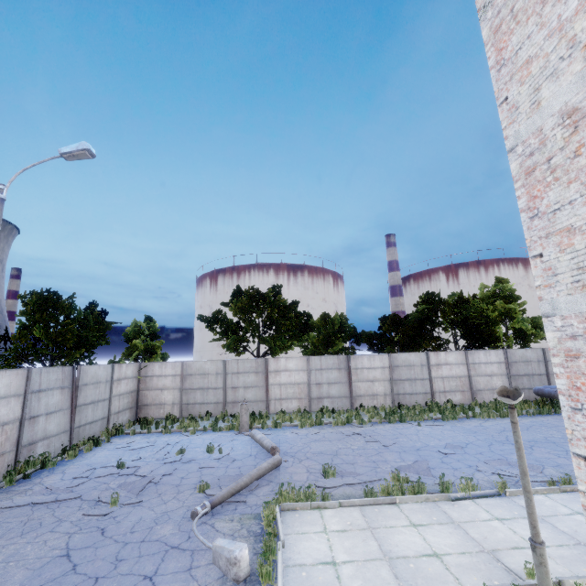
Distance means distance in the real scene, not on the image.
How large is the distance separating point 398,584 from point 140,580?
15.0 ft

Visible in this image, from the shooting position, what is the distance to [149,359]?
840 inches

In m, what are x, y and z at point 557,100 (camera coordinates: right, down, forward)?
(4.62, -3.37, 5.12)

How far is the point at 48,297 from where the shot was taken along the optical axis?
17359 millimetres

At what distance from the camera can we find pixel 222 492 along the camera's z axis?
803 cm

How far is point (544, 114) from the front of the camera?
538 cm

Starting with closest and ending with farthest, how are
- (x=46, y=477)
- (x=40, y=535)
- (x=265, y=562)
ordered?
(x=265, y=562), (x=40, y=535), (x=46, y=477)

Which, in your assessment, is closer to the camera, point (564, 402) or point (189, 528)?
point (564, 402)

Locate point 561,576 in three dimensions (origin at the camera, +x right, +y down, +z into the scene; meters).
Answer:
(4.53, 4.78, 4.94)

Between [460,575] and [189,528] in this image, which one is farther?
[189,528]

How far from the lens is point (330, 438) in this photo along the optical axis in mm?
13781

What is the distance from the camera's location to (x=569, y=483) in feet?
26.8

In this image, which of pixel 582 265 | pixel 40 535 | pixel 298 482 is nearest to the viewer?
pixel 582 265

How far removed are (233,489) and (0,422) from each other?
8522 millimetres

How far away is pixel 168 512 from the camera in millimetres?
7629

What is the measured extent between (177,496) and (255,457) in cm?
364

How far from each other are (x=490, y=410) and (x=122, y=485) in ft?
64.4

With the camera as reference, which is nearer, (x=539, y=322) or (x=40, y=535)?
(x=40, y=535)

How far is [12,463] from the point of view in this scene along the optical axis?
34.0ft

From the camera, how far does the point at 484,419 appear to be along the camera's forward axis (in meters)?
16.2

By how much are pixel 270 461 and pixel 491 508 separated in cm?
641

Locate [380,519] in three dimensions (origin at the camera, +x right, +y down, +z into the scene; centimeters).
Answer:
(207, 537, 695)

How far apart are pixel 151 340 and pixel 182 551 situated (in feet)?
59.9
